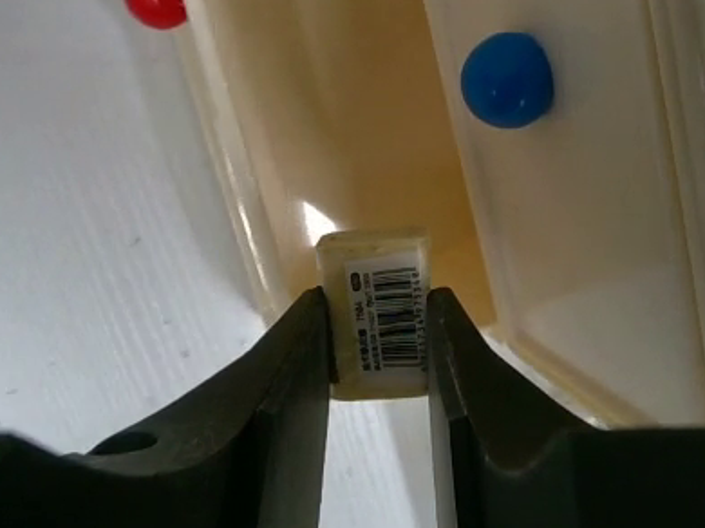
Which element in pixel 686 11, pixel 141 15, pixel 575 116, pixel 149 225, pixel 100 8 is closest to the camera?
pixel 686 11

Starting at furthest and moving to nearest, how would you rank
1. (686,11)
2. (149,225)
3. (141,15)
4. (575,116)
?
(149,225) > (141,15) > (575,116) > (686,11)

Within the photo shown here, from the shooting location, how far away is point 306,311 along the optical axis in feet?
0.43

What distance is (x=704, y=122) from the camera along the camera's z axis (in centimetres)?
9.7

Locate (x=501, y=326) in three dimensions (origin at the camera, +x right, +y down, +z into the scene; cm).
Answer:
(4.2, 1.7, 19.8)

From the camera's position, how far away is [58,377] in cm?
24.7

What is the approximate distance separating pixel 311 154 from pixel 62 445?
0.425ft

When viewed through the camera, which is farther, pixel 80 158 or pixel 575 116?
pixel 80 158

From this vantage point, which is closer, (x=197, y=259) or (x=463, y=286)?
(x=463, y=286)

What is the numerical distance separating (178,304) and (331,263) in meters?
0.12

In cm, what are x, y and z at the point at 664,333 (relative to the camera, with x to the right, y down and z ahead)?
(5.6, 1.3, 12.6)

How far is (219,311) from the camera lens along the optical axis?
25.7 cm

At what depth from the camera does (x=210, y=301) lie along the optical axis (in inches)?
10.04

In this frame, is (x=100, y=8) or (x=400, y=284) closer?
(x=400, y=284)

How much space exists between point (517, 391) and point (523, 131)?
76 millimetres

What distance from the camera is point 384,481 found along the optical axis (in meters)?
0.29

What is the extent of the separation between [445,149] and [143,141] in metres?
0.10

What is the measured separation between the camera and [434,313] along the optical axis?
5.05 inches

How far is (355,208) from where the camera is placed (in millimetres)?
250

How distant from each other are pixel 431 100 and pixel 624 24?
141 millimetres

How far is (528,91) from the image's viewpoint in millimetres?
133

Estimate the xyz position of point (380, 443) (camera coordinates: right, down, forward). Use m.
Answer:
(0.011, 0.071, 0.288)
